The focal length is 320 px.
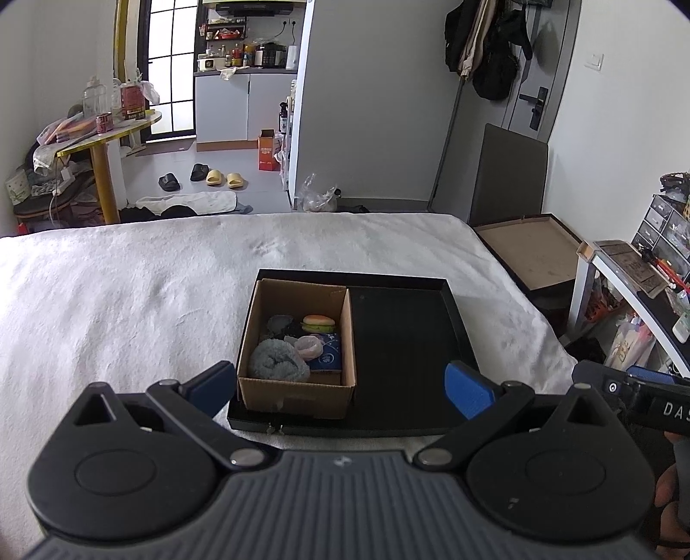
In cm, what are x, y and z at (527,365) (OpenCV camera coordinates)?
(37.3, 16.0, 55.1)

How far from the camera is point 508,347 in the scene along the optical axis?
0.587m

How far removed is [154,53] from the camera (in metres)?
2.077

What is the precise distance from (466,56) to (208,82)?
2.073 metres

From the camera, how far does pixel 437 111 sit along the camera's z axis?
163.6cm

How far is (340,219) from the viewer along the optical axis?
91.8 centimetres

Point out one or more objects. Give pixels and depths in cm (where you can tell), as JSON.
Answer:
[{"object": "yellow table", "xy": [104, 138], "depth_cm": 73.5}, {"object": "desk", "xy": [660, 314]}, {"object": "grey fluffy roll", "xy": [278, 360], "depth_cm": 43.2}, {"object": "small cardboard box", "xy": [298, 390], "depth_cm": 38.3}, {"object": "black-framed board", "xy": [531, 254], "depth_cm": 89.3}, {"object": "dark blue packet", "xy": [328, 358], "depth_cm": 49.5}]

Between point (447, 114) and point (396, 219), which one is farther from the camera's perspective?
point (447, 114)

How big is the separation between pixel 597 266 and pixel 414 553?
754mm

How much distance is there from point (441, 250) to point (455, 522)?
0.861m

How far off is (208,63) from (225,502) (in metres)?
2.975

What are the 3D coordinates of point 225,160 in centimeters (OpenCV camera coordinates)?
(-95.8, -104.4, 238.1)

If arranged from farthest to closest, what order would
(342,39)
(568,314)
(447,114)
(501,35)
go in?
(447,114)
(342,39)
(501,35)
(568,314)

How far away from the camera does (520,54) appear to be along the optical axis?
3.364ft

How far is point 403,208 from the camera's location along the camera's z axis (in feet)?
6.520

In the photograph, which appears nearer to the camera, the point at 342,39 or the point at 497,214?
the point at 497,214

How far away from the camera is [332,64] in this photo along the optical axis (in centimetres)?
136.4

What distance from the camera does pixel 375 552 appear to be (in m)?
0.036
